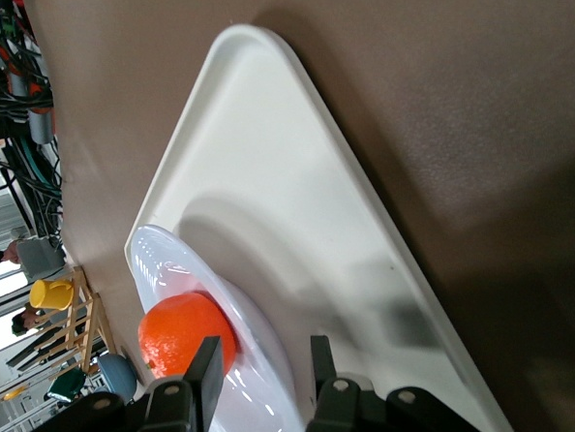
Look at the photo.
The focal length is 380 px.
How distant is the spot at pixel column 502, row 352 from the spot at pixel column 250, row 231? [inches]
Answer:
5.4
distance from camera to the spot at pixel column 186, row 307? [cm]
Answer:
26.8
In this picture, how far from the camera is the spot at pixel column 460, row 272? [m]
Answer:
0.126
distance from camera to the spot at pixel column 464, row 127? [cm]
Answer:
10.8
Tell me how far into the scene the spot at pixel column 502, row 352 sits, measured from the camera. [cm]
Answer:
12.4
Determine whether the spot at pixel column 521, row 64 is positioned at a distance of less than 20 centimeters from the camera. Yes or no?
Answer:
Yes.
